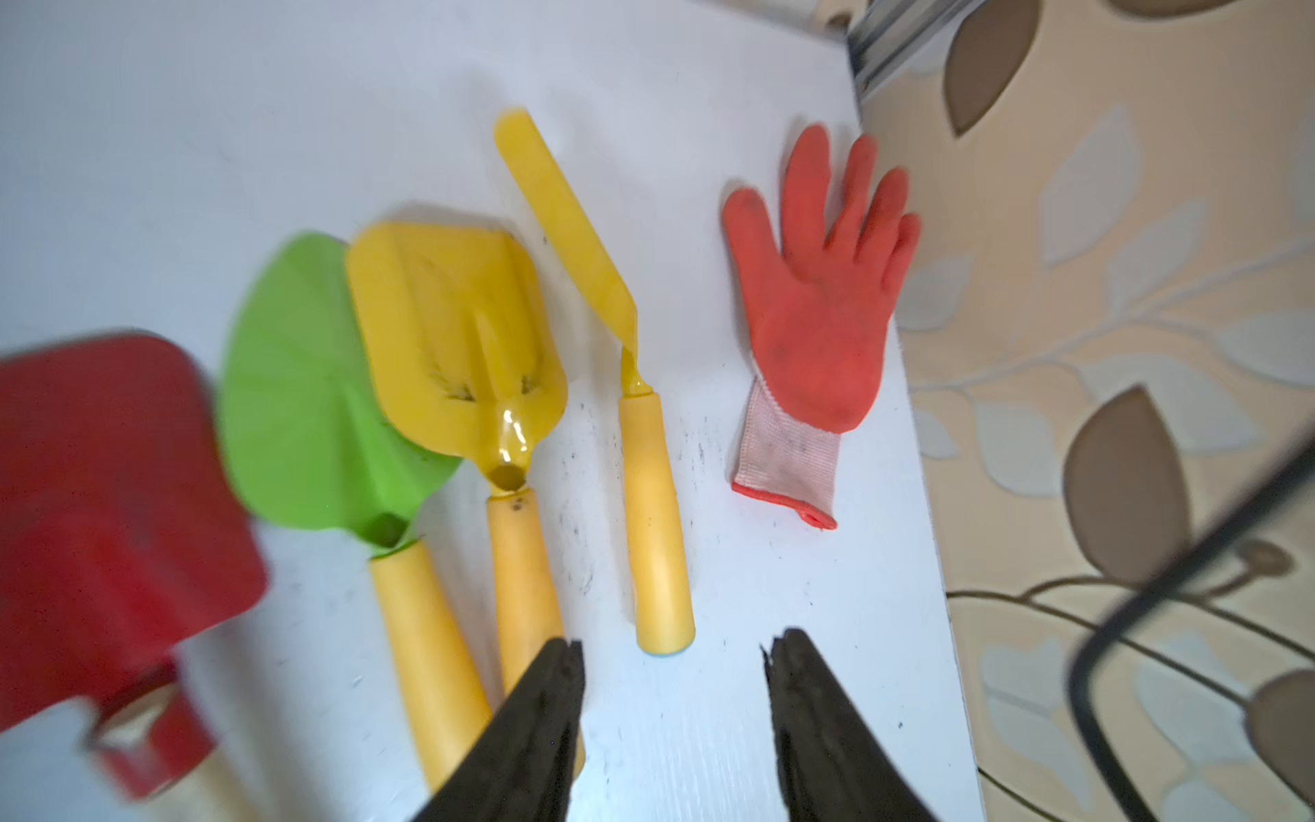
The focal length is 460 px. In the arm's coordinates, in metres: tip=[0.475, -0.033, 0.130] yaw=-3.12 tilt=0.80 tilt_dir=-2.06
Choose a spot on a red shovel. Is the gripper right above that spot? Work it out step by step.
Red shovel: pixel (130, 560)
Where the gripper would land: (562, 592)
Error right in the image ≈ -0.120 m
Error up in the image ≈ 0.015 m
Image right, in the arm's axes = (cos(yaw), sin(yaw)) = (cos(-3.12), sin(-3.12)) = (-1.000, -0.022)
Image up, in the arm's axes = (-sin(yaw), cos(yaw)) = (0.022, -1.000)
Move = error right × image right + error up × image up = -0.120 × (-1.000, -0.022) + 0.015 × (0.022, -1.000) = (0.120, -0.012) m
New position = tip + move = (0.475, -0.033) + (0.120, -0.012) = (0.595, -0.045) m
Distance to move = √(0.120² + (-0.012)²) = 0.121 m
Lined up (within 0.02 m)? 0.121 ≥ 0.02, so no
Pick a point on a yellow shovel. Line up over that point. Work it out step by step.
Yellow shovel: pixel (664, 612)
Where the gripper would land: (562, 592)
Error right in the image ≈ 0.042 m
Error up in the image ≈ -0.009 m
Image right, in the arm's axes = (cos(yaw), sin(yaw)) = (cos(-3.12), sin(-3.12)) = (-1.000, -0.022)
Image up, in the arm's axes = (-sin(yaw), cos(yaw)) = (0.022, -1.000)
Move = error right × image right + error up × image up = 0.042 × (-1.000, -0.022) + (-0.009) × (0.022, -1.000) = (-0.042, 0.008) m
New position = tip + move = (0.475, -0.033) + (-0.042, 0.008) = (0.433, -0.025) m
Distance to move = √((-0.042)² + 0.008²) = 0.043 m
Lined up before moving (within 0.02 m)? 0.043 ≥ 0.02, so no
